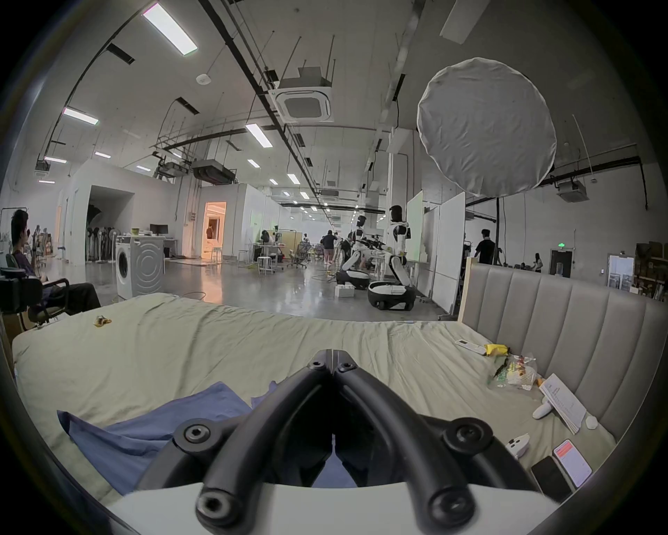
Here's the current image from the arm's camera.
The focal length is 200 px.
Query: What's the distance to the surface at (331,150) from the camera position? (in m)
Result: Roughly 6.554 m.
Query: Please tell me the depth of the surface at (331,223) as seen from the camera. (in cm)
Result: It's roughly 695.8 cm from the lens.
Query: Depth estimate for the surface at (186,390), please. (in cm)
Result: 32.7 cm or so.
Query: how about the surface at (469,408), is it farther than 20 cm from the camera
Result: Yes.
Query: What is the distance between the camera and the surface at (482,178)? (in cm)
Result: Estimated at 86.3 cm.
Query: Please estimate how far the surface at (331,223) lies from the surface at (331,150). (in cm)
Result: Around 280.7 cm, point to point.
